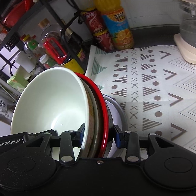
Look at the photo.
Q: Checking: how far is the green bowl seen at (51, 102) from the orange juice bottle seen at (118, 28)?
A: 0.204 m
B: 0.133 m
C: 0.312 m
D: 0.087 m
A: C: 0.312 m
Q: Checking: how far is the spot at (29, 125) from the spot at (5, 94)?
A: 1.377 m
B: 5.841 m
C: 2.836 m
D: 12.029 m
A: A: 1.377 m
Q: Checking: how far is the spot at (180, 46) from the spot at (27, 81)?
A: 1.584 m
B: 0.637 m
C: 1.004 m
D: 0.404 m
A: B: 0.637 m
